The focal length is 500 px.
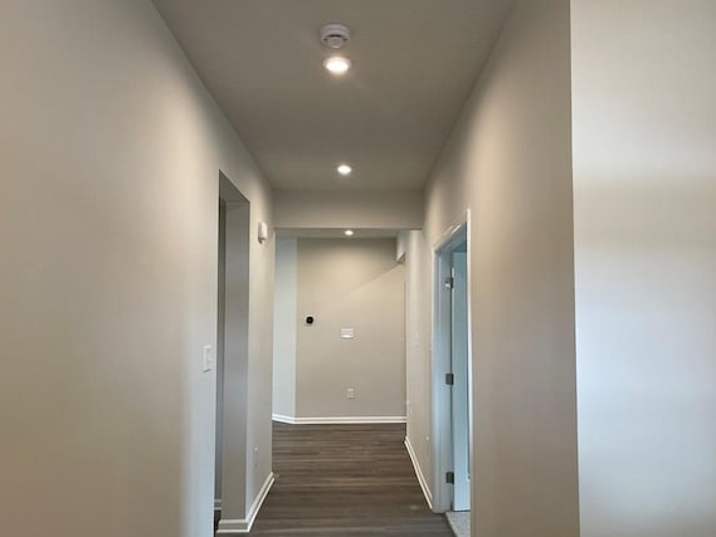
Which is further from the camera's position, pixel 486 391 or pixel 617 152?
pixel 486 391

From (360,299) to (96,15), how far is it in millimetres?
5694

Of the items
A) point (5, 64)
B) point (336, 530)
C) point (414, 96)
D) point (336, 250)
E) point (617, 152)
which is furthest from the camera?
point (336, 250)

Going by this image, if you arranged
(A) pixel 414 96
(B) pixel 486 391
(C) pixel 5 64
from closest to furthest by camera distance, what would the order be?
(C) pixel 5 64 < (B) pixel 486 391 < (A) pixel 414 96

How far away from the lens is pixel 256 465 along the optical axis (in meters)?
3.78

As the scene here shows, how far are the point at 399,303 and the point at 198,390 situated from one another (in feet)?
15.7

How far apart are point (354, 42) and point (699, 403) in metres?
1.71

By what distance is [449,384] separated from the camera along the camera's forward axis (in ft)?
12.3

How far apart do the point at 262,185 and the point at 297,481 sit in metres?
2.61

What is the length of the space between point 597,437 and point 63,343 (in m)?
1.34

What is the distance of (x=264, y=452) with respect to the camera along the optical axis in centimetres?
419

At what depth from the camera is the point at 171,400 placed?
1982mm

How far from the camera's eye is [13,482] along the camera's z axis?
1045mm

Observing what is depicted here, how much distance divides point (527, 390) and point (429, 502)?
2632 millimetres

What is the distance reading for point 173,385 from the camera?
2.00 metres

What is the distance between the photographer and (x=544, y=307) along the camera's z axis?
4.78 feet

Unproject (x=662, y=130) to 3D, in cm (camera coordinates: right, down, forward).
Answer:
(79, -36, 128)

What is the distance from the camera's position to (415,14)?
1808mm

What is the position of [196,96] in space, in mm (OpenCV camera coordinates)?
(-738, -790, 2324)

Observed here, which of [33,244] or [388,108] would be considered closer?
[33,244]

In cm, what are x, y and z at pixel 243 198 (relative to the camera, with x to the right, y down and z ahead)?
(-76, -46, 333)

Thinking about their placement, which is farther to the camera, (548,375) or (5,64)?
(548,375)

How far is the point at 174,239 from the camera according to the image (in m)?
2.03
